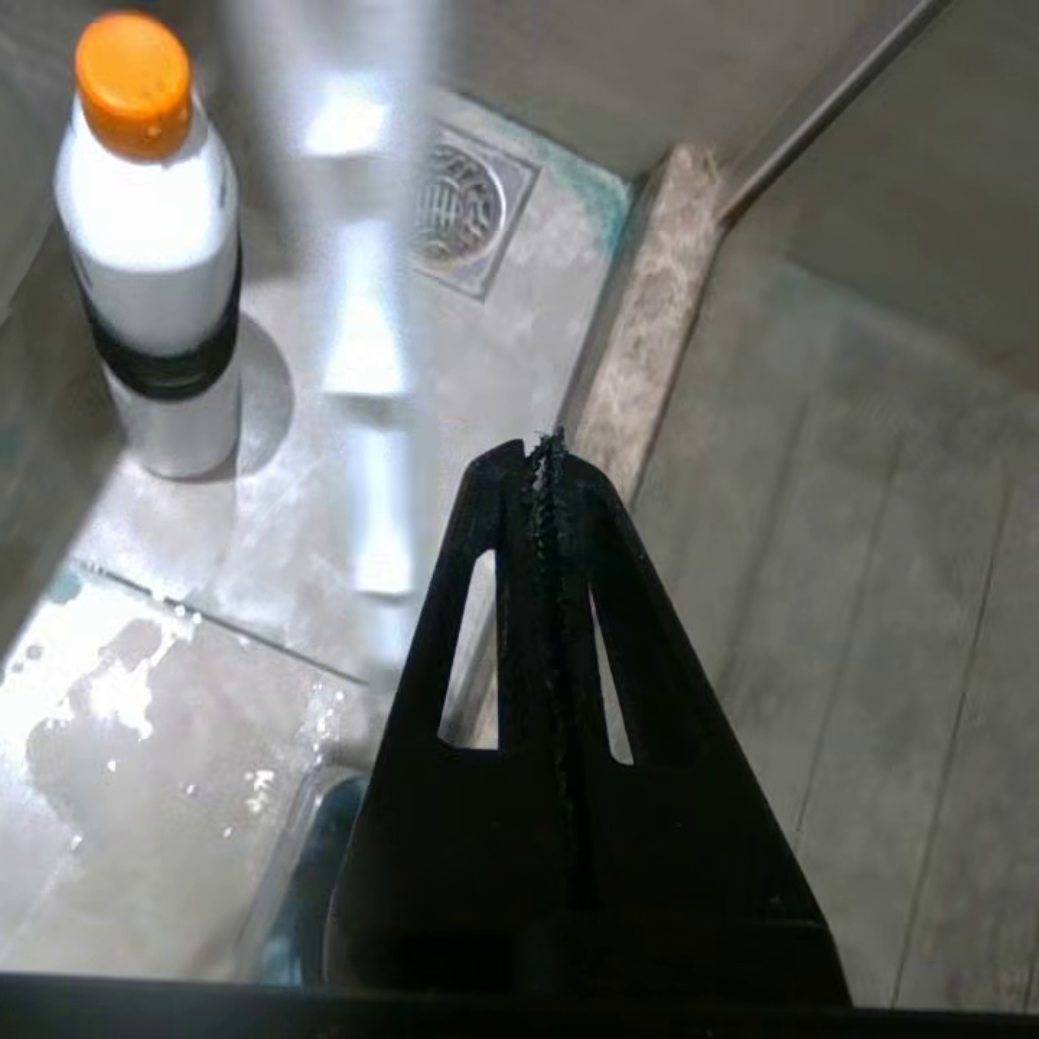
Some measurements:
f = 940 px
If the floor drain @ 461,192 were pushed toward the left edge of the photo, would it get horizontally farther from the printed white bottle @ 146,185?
no
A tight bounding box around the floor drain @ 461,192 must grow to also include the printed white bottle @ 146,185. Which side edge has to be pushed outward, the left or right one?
left
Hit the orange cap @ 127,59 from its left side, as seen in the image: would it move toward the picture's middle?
yes
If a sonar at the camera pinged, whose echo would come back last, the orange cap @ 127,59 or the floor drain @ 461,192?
the floor drain
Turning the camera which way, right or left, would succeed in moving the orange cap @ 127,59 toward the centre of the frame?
left
